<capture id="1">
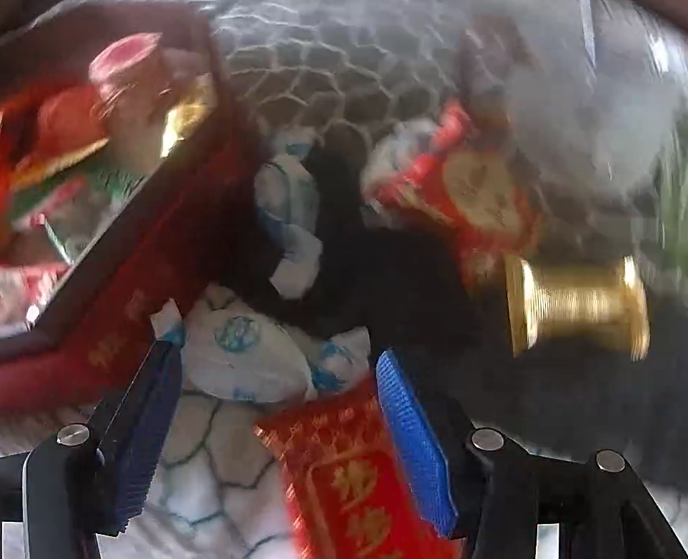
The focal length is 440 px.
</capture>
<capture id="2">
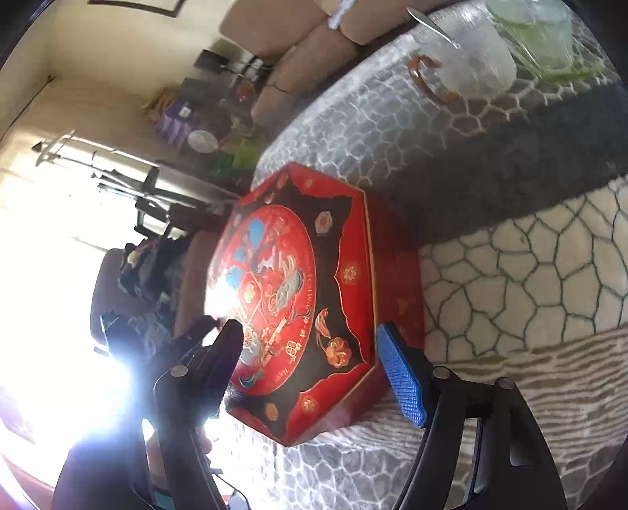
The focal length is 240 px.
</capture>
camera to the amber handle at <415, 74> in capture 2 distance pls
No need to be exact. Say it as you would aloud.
fifteen centimetres
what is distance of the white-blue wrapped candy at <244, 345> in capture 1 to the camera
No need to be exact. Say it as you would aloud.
fifteen centimetres
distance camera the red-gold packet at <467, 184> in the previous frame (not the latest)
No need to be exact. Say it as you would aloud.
seventeen centimetres
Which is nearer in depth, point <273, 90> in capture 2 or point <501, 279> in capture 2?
point <501, 279> in capture 2
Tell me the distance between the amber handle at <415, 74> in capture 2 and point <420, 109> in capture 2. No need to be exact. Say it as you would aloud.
seven centimetres
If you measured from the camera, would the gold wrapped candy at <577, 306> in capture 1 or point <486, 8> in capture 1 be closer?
the gold wrapped candy at <577, 306> in capture 1
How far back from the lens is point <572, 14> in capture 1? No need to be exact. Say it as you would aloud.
thirty centimetres
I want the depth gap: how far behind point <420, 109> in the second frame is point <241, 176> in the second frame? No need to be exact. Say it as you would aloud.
one hundred twenty-four centimetres
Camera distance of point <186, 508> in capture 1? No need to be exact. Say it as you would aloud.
fifteen centimetres
